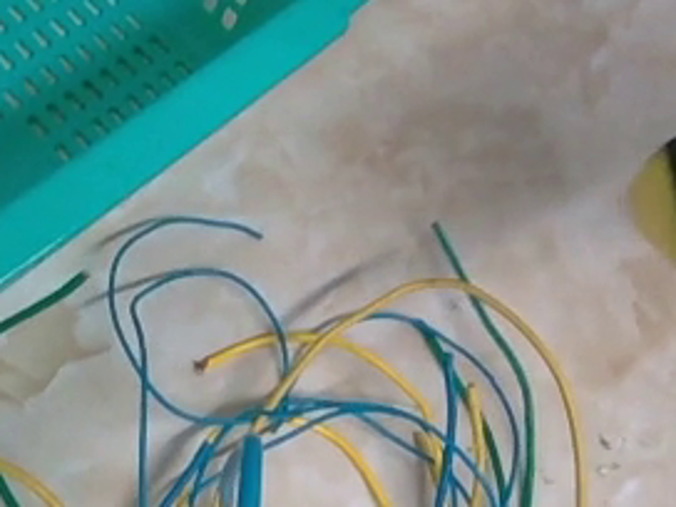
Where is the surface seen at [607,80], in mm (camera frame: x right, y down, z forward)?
(121, -79, 456)

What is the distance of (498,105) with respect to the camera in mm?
429

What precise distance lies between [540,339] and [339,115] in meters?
0.118

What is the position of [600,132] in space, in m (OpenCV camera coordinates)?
(0.113, -0.053, 0.440)

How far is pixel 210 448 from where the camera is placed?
323 millimetres

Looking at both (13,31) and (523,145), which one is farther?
(523,145)

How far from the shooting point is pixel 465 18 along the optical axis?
0.446m

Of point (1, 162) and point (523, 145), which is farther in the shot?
point (523, 145)

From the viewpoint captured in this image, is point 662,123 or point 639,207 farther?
point 662,123

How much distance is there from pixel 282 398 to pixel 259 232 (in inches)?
2.54

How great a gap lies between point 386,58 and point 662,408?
7.00 inches

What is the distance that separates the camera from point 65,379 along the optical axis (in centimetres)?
32.1

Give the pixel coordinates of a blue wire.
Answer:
(244, 505)

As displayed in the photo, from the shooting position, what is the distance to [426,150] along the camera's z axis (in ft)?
1.336

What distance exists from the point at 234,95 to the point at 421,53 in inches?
7.22

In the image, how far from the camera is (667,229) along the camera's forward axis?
0.282m

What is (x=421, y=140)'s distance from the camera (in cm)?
40.8

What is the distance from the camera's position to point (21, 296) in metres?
0.327
